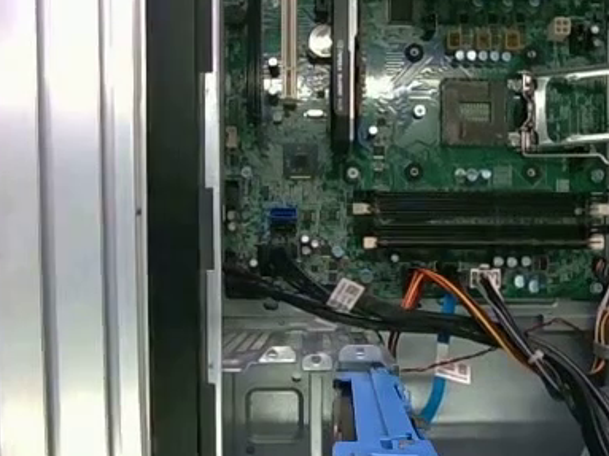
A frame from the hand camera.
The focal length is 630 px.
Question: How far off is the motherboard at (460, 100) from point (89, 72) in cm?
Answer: 23.9 centimetres

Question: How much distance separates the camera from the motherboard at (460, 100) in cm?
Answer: 39.9 centimetres

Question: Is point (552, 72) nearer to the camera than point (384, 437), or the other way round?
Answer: Point (384, 437)

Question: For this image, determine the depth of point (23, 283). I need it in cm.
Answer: 42.0 centimetres

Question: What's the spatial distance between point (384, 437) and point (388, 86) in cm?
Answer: 28.2 centimetres

